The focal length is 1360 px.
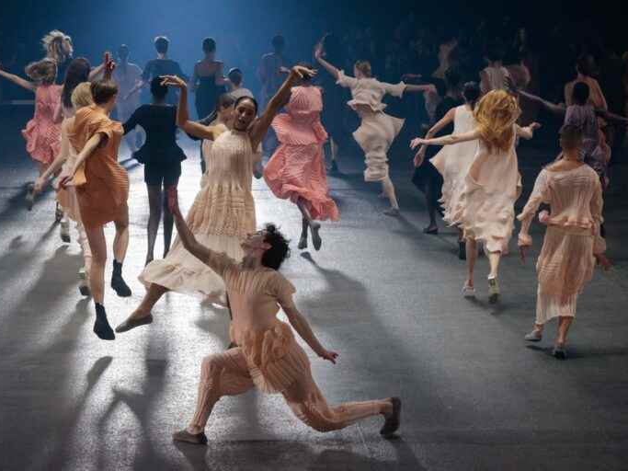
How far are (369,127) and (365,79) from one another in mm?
605

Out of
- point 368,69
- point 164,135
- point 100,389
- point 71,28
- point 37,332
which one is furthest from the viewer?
point 71,28

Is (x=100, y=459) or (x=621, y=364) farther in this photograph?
(x=621, y=364)

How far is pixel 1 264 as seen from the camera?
12.3m

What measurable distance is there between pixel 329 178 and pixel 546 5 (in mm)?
11706

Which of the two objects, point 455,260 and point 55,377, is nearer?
point 55,377

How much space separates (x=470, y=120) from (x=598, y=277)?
180 cm

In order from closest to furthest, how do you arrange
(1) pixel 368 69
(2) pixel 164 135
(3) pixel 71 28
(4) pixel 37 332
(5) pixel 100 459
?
(5) pixel 100 459, (4) pixel 37 332, (2) pixel 164 135, (1) pixel 368 69, (3) pixel 71 28

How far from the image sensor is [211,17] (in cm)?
4071

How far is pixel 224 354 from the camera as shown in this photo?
7159mm

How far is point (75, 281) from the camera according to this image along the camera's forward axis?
11.5 metres

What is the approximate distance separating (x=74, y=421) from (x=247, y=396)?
1.09 metres

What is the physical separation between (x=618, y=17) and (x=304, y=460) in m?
22.8

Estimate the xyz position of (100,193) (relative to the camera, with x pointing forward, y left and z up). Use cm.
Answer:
(947, 149, 29)

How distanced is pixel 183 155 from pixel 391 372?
159 inches

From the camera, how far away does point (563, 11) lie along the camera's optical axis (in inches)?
1149

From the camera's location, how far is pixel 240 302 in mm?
7035

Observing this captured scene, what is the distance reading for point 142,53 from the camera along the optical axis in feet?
133

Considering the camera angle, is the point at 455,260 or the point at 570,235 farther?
the point at 455,260

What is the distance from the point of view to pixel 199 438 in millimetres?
7147

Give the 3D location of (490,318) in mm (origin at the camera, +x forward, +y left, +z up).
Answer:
(10237, -1329, -626)

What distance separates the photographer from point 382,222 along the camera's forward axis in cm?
1512

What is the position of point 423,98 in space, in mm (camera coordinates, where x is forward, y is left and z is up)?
(28488, -2292, 2860)
